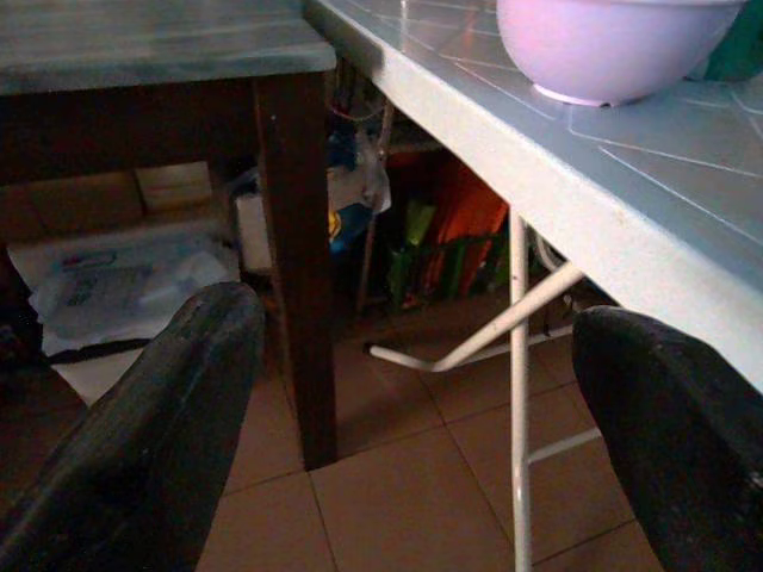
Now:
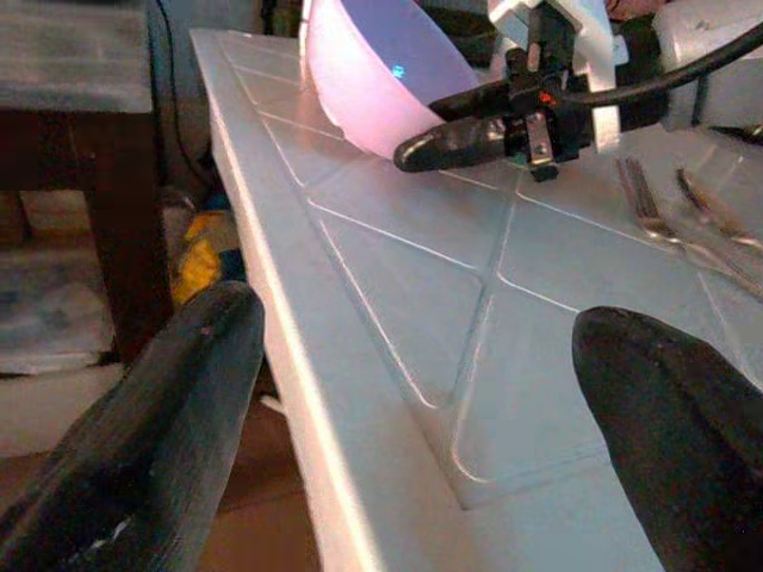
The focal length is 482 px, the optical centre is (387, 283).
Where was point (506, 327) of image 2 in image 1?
out of view
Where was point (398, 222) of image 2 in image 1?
[673, 144]
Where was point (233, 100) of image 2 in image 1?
[413, 48]
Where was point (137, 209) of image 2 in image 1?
[312, 167]
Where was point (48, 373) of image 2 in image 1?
hidden
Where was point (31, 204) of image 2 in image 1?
[146, 180]
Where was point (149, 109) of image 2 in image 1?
[335, 65]
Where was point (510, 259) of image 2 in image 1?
out of view
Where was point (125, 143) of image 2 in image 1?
[308, 103]
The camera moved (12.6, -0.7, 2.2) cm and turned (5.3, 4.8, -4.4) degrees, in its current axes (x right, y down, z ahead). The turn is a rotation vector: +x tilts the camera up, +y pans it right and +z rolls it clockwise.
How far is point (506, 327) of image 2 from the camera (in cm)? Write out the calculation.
Same point in image 1: out of view, so can't triangulate
Estimated depth ≈ 18.8 cm
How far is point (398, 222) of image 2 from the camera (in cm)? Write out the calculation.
Same point in image 1: (673, 144)
Lens distortion: small
Corrected for the turn = (673, 144) rotated by (-5.3, -4.8, 4.4) degrees = (623, 215)
Shift in x = 623 − 398 = 225 px
Pixels from centre = 623 − 387 = 236 px
Depth = (focal length × move right − pixels from centre × move ahead) ÷ shift = (482 × 12.6 − 236 × 2.2) ÷ 225 = (6073.2 − 519.2) ÷ 225 = 5554 ÷ 225 = 24.7 cm
